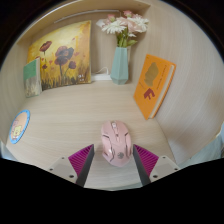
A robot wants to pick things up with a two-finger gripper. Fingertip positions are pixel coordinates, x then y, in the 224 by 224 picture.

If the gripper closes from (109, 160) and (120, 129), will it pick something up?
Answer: No

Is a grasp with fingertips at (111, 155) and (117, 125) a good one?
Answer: No

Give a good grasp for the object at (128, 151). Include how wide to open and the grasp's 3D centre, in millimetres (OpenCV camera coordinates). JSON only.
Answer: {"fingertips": [[97, 143], [132, 141]], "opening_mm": 86, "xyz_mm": [8, 75, 199]}

